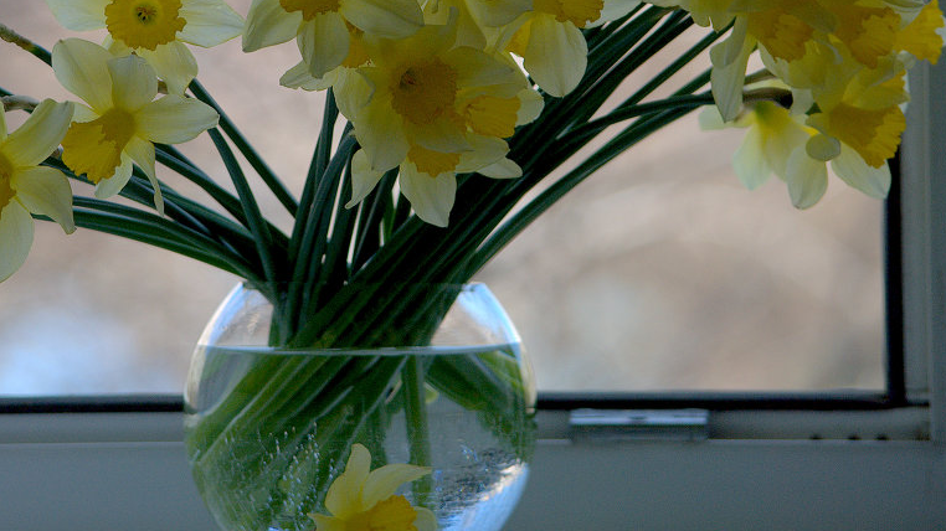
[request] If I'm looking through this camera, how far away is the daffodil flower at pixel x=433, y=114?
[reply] 66.6cm
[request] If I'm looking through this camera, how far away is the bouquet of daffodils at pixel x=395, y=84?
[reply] 67.2cm
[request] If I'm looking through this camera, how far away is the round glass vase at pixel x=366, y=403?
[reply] 75.7cm
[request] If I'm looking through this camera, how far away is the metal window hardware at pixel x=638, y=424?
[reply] 91.8cm
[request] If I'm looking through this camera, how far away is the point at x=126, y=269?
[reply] 99.2cm
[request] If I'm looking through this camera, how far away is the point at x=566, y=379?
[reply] 97.2cm
